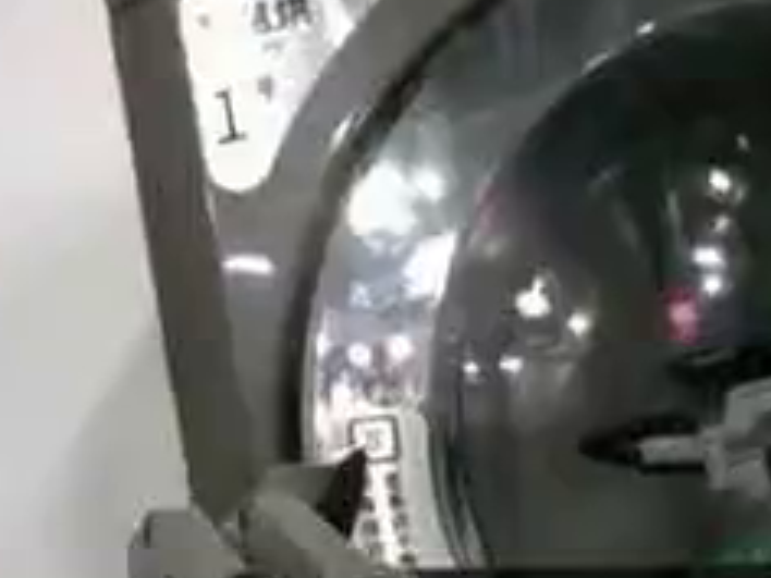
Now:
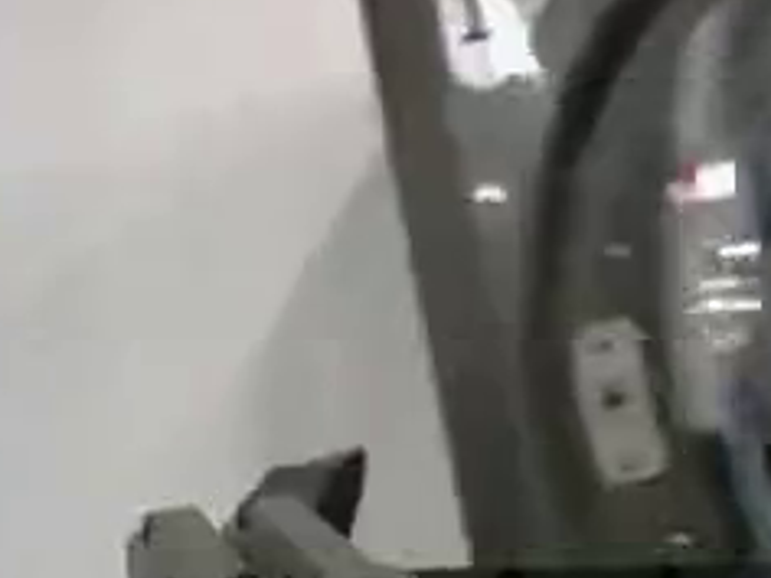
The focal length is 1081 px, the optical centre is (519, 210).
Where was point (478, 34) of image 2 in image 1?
[235, 136]
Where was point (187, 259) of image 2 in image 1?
[0, 345]
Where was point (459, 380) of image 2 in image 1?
[208, 484]
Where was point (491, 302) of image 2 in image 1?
[242, 404]
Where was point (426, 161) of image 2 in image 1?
[181, 262]
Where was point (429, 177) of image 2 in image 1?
[184, 279]
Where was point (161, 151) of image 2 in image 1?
out of view
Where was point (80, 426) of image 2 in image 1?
out of view
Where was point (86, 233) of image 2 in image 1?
out of view
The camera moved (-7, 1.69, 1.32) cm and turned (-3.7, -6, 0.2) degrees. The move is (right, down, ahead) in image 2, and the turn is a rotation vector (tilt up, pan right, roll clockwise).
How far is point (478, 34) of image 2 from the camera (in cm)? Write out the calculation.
Same point in image 1: (235, 136)
Lens distortion: small
With the camera's turn undone = (235, 136) rotated by (3.7, 6, -0.2) degrees = (351, 69)
Disparity in x = 351 − 478 = -127 px
Pixels from centre = 351 − 519 = -168 px
Depth = (focal length × move right − pixels from centre × move ahead) / disparity = (1081 × (-7) − (-168) × 1.32) / (-127) = (-7567 − (-221.76)) / (-127) = -7345.24 / (-127) = 57.8 cm
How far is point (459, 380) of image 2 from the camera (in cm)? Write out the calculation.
Same point in image 1: (208, 484)
Lens distortion: small
With the camera's turn undone = (208, 484) rotated by (3.7, 6, -0.2) degrees = (332, 406)
Disparity in x = 332 − 459 = -127 px
Pixels from centre = 332 − 519 = -187 px
Depth = (focal length × move right − pixels from centre × move ahead) / disparity = (1081 × (-7) − (-187) × 1.32) / (-127) = (-7567 − (-246.84)) / (-127) = -7320.16 / (-127) = 57.6 cm
